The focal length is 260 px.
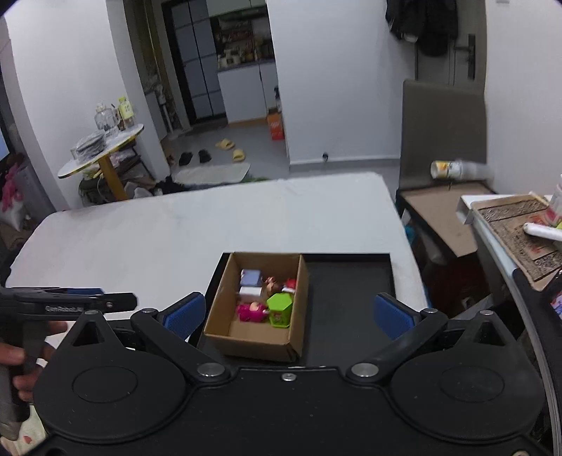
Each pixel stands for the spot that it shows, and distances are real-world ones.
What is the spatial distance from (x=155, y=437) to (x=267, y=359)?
0.466m

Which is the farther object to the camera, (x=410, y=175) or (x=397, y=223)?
(x=410, y=175)

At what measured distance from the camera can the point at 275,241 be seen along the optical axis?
0.726m

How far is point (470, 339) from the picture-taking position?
0.062 meters

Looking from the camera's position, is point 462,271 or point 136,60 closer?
point 462,271

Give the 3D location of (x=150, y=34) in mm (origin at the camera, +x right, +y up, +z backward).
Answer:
(-1815, 2601, -2325)

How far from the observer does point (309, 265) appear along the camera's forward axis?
63.2 centimetres

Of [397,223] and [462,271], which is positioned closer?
[462,271]

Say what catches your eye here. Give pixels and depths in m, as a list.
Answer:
- black tray (347,284): 0.577 m
- green hexagonal tin (279,308): 0.486 m
- open cardboard box (298,308): 0.475 m
- lilac box (250,277): 0.560 m
- round table (102,154): 0.955 m

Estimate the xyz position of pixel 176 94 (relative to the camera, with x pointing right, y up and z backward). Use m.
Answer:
(-1.525, 1.871, -2.948)

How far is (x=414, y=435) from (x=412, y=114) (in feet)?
3.275

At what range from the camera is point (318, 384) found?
53 mm

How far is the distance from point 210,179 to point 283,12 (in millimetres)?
1345

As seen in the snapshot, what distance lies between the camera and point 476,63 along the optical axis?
0.712 m

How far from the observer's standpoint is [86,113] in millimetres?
1510

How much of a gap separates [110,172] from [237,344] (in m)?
1.270

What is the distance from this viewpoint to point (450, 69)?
0.934m

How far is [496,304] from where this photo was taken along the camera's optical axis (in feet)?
1.970
